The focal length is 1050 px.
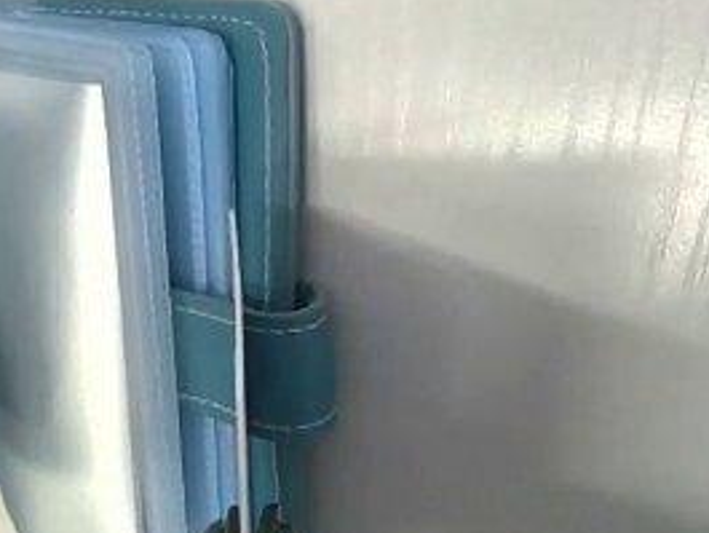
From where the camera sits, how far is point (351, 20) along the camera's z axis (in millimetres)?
149

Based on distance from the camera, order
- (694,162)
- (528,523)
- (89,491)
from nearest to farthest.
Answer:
(694,162), (528,523), (89,491)

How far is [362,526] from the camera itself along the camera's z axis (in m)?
0.173

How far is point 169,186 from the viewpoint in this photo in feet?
0.533

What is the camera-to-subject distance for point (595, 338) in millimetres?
137

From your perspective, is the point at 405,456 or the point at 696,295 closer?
the point at 696,295

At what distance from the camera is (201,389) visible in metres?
0.169

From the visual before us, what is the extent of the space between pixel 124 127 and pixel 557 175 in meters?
0.063

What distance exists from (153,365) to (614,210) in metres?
0.078

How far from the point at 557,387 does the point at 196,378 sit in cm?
5.9

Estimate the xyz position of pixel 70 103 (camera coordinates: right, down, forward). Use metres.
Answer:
(-0.042, -0.024, 0.158)

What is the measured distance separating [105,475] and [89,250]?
4.3 cm

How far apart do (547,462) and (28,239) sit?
9.2 centimetres

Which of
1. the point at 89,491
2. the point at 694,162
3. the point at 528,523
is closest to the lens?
the point at 694,162

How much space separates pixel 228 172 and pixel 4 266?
50 mm

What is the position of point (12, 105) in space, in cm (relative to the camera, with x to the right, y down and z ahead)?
(-5.4, -2.5, 16.8)

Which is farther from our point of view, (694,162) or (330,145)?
(330,145)

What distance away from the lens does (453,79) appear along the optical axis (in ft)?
0.464

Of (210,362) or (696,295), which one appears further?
(210,362)

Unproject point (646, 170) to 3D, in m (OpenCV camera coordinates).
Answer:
(0.034, -0.011, 0.128)

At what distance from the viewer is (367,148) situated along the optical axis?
15.3 centimetres

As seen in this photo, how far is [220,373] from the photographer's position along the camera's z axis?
0.166 meters

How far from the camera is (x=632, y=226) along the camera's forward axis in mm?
131
